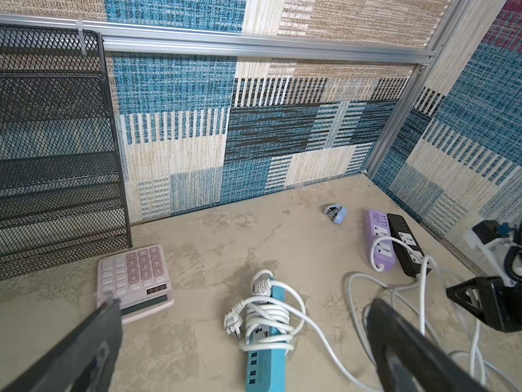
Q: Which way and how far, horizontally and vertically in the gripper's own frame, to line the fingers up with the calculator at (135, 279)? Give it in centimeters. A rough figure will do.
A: Shift 20 centimeters to the left and 29 centimeters down.
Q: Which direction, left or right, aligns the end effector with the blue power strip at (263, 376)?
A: Hmm, right.
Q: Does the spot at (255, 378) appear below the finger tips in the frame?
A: Yes.
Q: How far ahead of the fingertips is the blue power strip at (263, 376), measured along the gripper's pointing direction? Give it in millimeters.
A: 131 millimeters along the approach axis.
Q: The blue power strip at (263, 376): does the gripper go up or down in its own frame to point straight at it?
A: Move the gripper down.
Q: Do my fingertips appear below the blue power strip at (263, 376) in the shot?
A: No.
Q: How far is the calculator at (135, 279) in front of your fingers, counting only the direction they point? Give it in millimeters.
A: About 259 millimeters.
